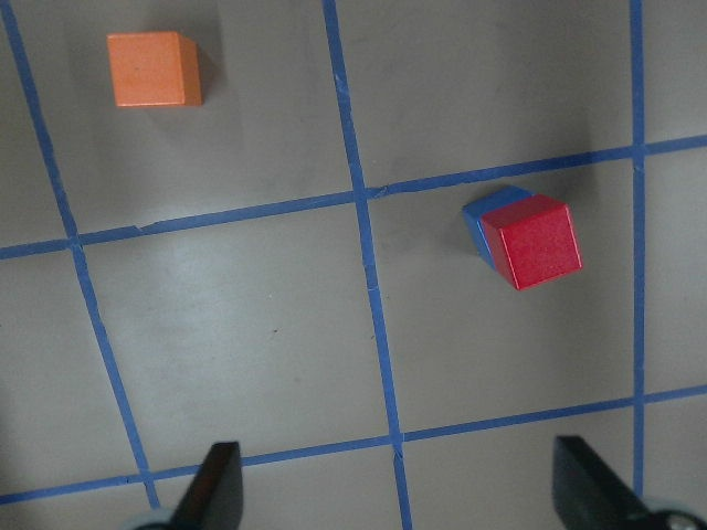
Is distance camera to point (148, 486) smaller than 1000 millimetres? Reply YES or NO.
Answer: YES
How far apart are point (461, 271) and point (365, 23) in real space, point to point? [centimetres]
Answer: About 22 centimetres.
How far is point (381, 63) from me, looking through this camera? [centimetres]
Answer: The camera is 41 centimetres from point (381, 63).
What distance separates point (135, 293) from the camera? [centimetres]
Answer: Its depth is about 45 centimetres.
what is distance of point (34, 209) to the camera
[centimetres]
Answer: 43 centimetres from the camera.
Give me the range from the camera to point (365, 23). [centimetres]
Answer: Somewhere near 40 centimetres.
